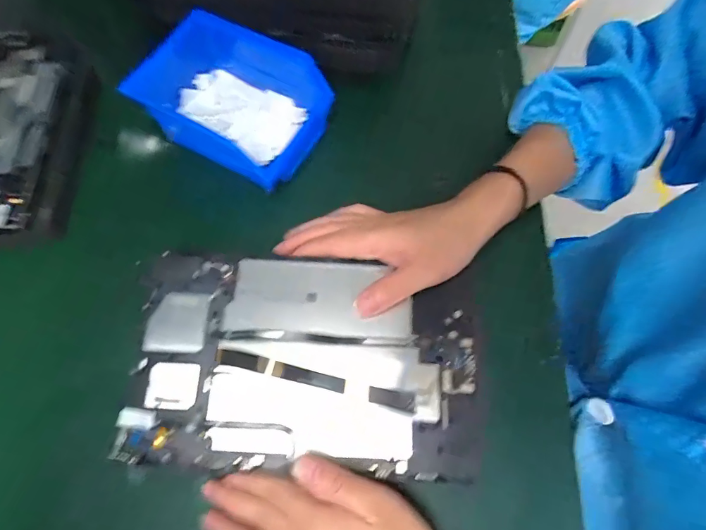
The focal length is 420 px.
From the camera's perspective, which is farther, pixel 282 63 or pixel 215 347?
pixel 282 63

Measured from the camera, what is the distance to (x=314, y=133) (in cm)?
38.6

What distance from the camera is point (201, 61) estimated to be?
416 mm

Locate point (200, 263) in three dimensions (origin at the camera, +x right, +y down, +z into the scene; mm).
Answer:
(-115, -1, 315)

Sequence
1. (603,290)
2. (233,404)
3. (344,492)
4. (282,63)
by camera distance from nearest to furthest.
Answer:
1. (344,492)
2. (233,404)
3. (603,290)
4. (282,63)

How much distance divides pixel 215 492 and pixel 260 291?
0.14m

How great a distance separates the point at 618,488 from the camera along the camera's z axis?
0.986 ft

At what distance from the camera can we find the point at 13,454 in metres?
0.45

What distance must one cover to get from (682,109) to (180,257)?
1.257ft

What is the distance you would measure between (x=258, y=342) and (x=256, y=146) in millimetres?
186

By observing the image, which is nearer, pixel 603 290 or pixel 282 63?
pixel 603 290

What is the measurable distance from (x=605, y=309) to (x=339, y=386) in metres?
0.21

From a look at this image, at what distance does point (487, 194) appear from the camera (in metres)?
0.30

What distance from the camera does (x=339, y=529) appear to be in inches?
9.27

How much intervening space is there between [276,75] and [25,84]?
0.858ft

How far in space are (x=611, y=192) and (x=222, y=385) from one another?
332mm

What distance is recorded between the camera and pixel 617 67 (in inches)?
12.13

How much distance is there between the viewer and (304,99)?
37.7 cm

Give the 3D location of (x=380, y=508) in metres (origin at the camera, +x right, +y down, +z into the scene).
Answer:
(0.016, 0.142, 0.242)

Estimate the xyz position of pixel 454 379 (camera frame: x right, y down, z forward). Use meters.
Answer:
(0.070, 0.079, 0.287)

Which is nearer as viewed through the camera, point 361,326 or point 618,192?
point 361,326

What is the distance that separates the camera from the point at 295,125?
1.301 feet

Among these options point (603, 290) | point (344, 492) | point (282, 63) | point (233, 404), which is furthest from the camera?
point (282, 63)
